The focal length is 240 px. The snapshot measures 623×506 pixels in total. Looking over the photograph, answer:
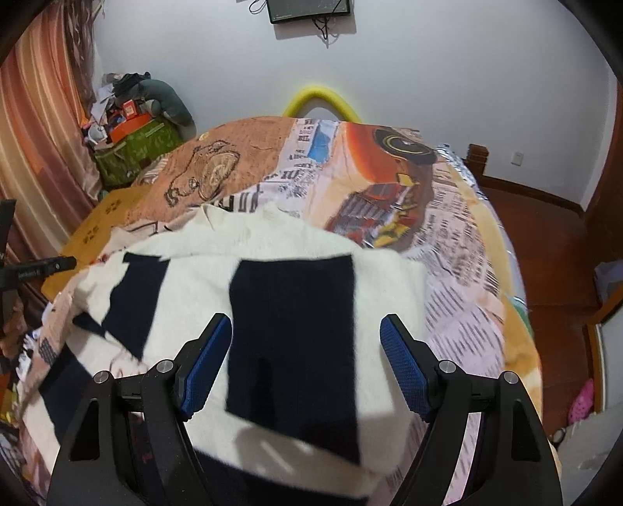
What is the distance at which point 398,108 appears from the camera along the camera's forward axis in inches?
40.62

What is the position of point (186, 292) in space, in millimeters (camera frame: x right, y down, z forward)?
(-116, 33, 216)

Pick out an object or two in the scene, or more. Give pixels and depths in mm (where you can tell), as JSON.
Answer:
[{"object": "floor", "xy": [545, 249]}, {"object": "sweater", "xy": [295, 334]}, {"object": "printed cloth bedspread", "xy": [460, 249], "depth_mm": 226}]

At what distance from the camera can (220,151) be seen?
54.1 cm

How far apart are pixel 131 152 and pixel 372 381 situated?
1602 mm

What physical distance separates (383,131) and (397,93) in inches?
31.09

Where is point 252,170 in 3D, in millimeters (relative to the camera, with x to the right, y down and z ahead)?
(-108, -185, 471)

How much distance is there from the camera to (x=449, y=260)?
22.0cm

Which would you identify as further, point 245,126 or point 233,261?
point 245,126

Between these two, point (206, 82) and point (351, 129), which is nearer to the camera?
point (351, 129)

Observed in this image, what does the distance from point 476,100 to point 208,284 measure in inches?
58.13

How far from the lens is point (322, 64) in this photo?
944 mm

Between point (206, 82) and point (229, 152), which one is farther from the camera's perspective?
point (206, 82)

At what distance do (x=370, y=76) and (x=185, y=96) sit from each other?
3.796 ft

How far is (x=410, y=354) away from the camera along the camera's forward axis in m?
0.079

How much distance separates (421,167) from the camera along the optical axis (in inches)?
15.93

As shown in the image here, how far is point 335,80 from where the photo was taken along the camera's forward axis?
1.001 m

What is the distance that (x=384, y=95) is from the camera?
100.1cm
